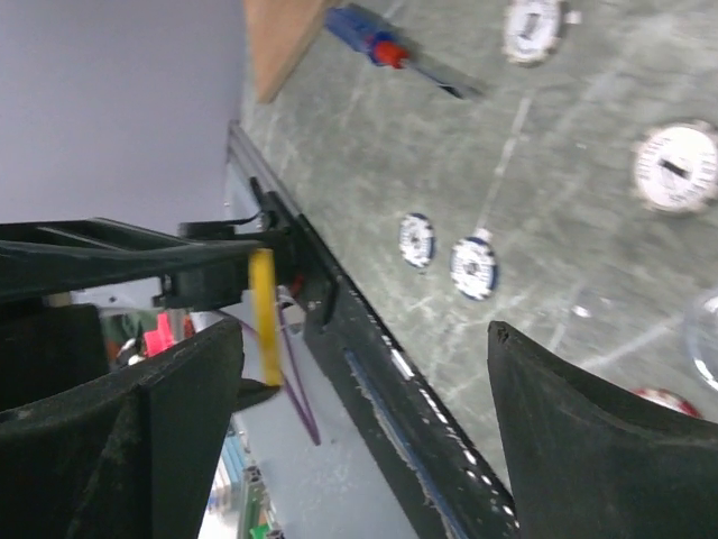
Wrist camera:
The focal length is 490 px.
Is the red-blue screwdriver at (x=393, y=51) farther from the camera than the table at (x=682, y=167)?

Yep

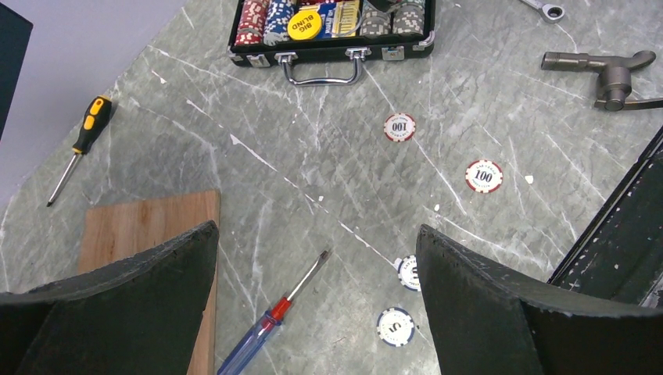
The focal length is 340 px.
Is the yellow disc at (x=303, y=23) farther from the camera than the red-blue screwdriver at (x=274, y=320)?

Yep

